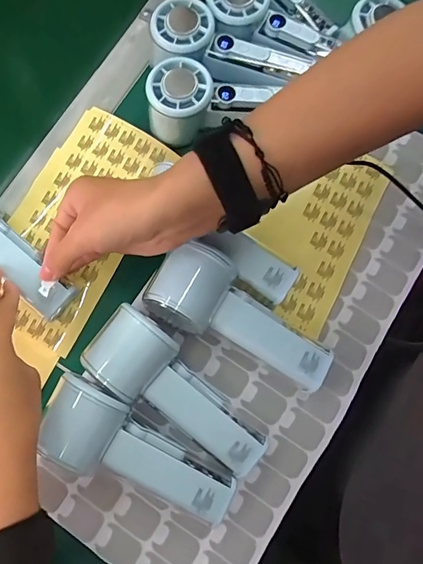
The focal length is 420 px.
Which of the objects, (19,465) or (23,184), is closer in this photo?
(19,465)

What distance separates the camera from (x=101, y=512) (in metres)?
0.322

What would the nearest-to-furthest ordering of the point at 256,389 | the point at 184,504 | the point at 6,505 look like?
the point at 6,505 < the point at 184,504 < the point at 256,389

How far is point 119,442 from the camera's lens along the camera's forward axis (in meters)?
0.301

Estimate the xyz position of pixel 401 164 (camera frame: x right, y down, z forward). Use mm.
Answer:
(173, -110, 440)

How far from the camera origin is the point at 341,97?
0.840 ft

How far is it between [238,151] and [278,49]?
0.207 m

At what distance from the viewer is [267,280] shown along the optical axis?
14.08 inches

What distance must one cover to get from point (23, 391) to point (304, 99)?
249mm

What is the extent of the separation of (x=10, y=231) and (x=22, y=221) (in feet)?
0.101

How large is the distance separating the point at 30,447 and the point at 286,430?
0.695 ft

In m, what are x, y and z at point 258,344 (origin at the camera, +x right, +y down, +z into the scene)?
(0.032, 0.051, 0.341)

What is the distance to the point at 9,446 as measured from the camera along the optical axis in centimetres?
22.8

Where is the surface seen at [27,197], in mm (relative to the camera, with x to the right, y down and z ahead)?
(-175, -78, 366)

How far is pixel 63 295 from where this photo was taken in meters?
0.332

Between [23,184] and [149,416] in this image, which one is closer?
[149,416]

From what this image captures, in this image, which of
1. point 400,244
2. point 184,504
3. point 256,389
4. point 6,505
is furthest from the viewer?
point 400,244

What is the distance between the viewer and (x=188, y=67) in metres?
0.370

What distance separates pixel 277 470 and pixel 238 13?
401 millimetres

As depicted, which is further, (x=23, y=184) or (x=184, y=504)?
(x=23, y=184)

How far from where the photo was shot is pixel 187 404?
1.053 feet

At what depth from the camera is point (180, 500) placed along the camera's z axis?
1.015 feet

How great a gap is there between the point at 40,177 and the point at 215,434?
27.7 centimetres
